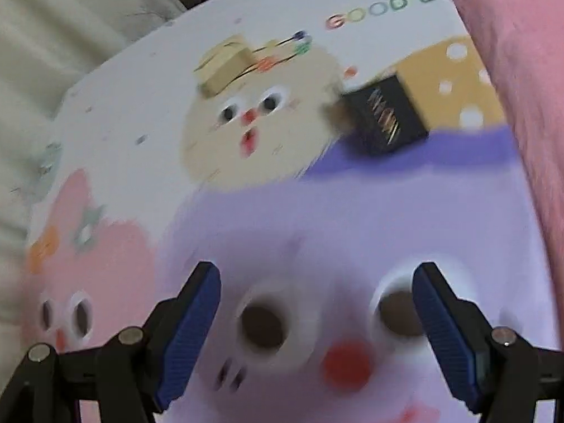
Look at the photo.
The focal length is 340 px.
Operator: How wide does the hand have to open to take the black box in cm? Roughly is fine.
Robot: 5 cm
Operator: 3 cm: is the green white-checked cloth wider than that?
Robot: not found
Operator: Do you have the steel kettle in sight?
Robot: no
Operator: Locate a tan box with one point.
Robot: column 224, row 66
